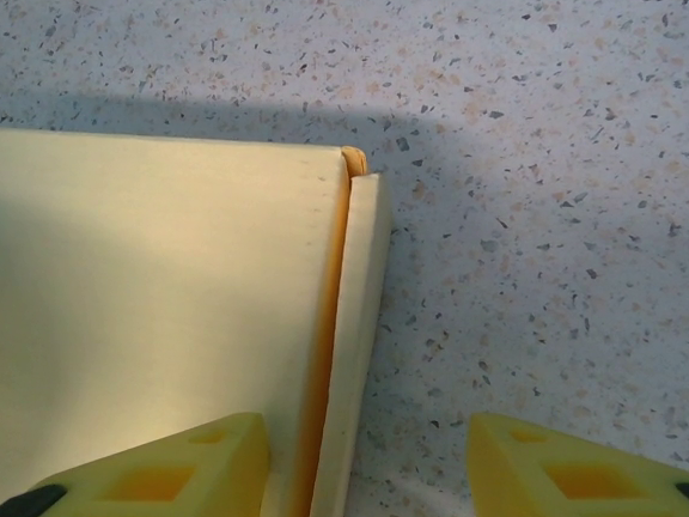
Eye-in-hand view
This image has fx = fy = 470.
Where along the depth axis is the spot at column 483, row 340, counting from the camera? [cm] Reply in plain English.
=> The z-distance from the camera to the spot at column 483, row 340 is 12.6 centimeters.
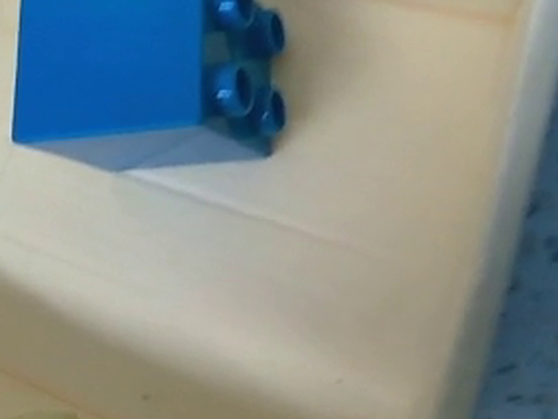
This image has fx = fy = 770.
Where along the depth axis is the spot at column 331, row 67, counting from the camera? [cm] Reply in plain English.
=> The z-distance from the camera to the spot at column 331, row 67 is 15.5 centimeters.
